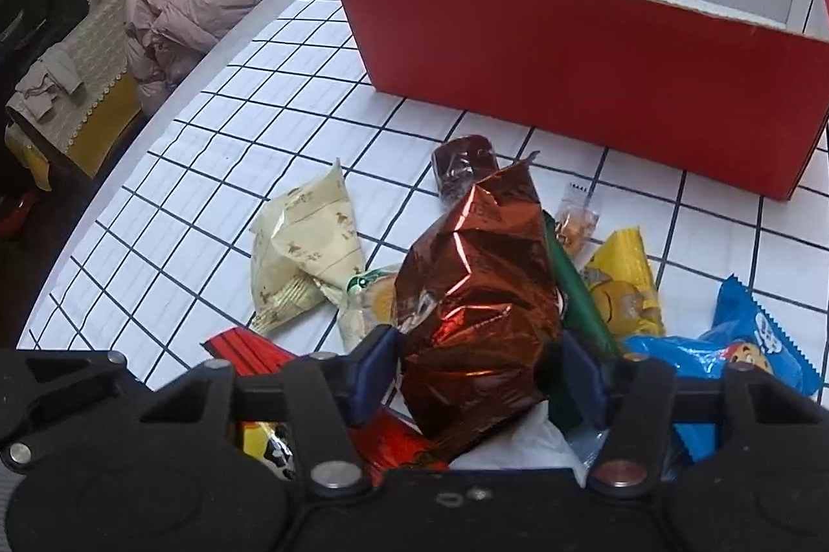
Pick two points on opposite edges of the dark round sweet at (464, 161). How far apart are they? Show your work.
Physical size ≈ 3.7 cm
Edge pixels: (436, 183), (489, 142)
Apparent size = √((489 - 436)² + (183 - 142)²) = 67 px
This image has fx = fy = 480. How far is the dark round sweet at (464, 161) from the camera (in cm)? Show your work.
Depth = focal length · physical size / apparent size = 480 · 3.7 / 67 = 26.5 cm
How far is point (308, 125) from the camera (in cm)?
32.5
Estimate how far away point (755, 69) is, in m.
0.18
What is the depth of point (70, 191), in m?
1.31
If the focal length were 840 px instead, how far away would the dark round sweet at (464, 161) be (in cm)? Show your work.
Depth = focal length · physical size / apparent size = 840 · 3.7 / 67 = 46.4 cm
